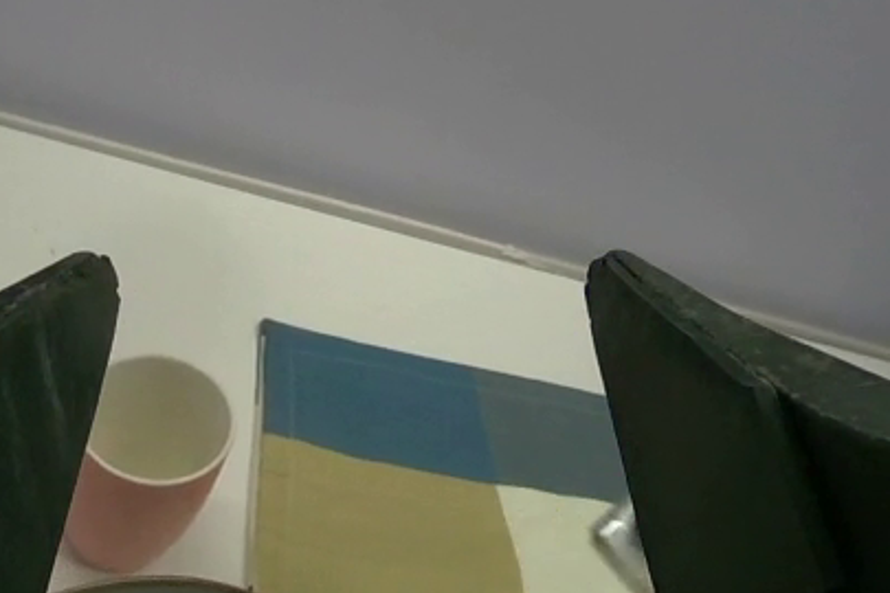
Quick sanity check: is the mug closer than 20cm to the end effector tips? Answer yes or no.
No

